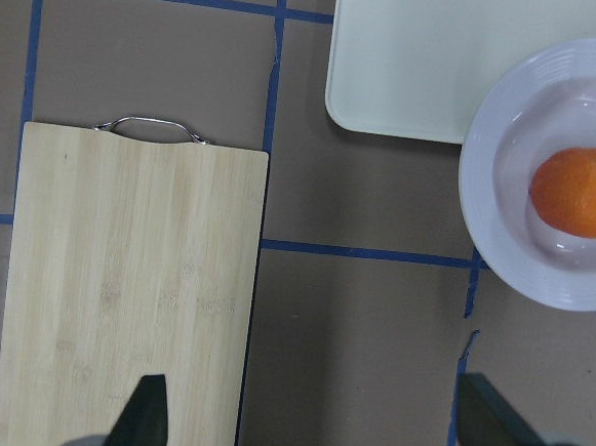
Q: Could you tell me the side and height adjustment to line the gripper up with the orange?
1: left: 22.0cm, up: 5.5cm
2: right: 22.0cm, up: 5.5cm
3: right: 22.0cm, down: 5.5cm
4: left: 22.0cm, down: 5.5cm
A: 2: right: 22.0cm, up: 5.5cm
Q: Operator question: how far should I jog the arm left/right and up/down to center on the white round plate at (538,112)?
1: left: 21.1cm, up: 11.7cm
2: left: 21.1cm, down: 11.7cm
3: right: 21.1cm, up: 11.7cm
4: right: 21.1cm, down: 11.7cm
A: 3: right: 21.1cm, up: 11.7cm
Q: How far does the hand have to reach forward to get level with the white round plate?
1: 25.7cm
2: 55.4cm
3: 11.9cm
4: 119.3cm
A: 1: 25.7cm
Q: Would the gripper still be short of the orange after advancing 13cm in the direction it points?
1: No
2: Yes
A: 2: Yes
